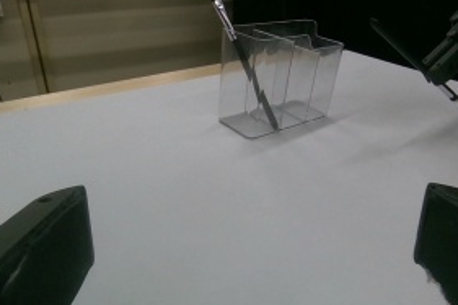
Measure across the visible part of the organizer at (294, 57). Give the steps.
Physical span ≈ 12.2 cm
Edge pixels: (281, 22), (281, 129)
Span in pixels = 129 − 22 = 107 px
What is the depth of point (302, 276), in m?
0.220
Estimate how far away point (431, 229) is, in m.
0.088
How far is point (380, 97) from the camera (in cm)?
49.6
